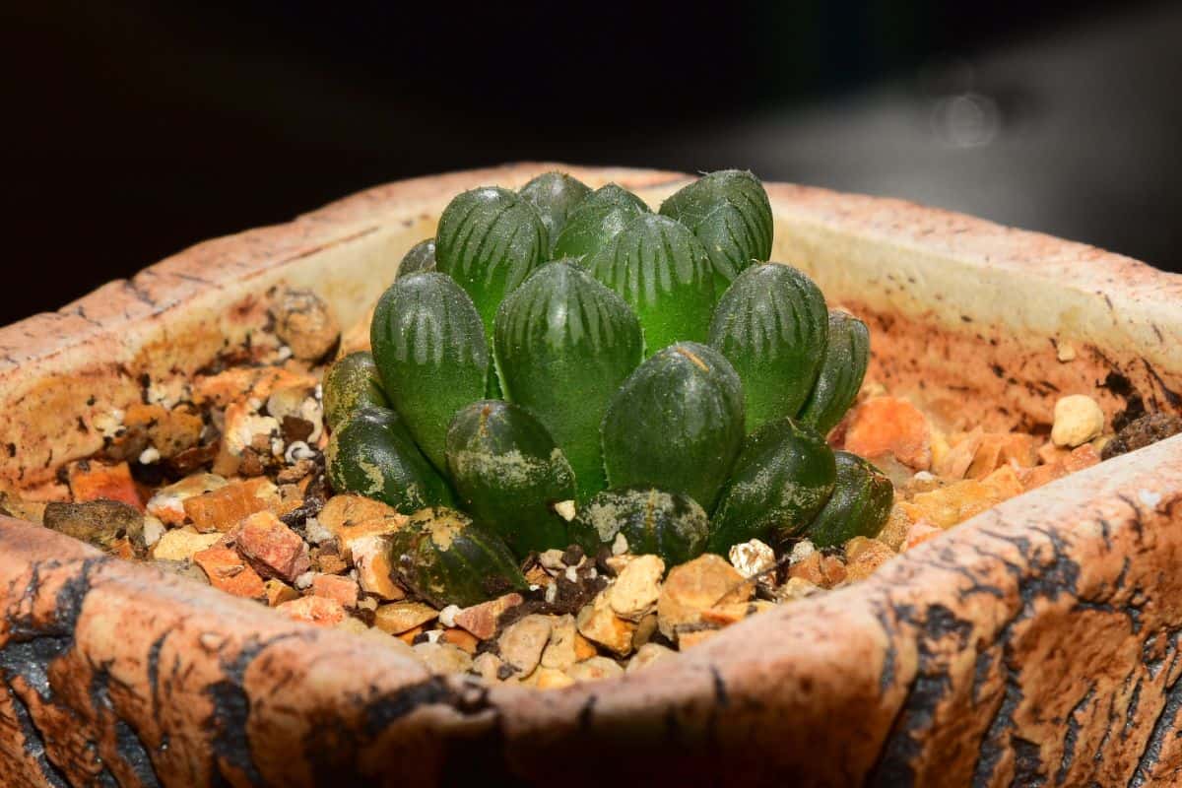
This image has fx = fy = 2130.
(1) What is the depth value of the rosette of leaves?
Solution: Approx. 18.7 cm
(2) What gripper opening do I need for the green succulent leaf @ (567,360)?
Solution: Approx. 1.3 cm
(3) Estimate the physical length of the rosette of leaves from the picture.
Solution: Approx. 4.8 cm
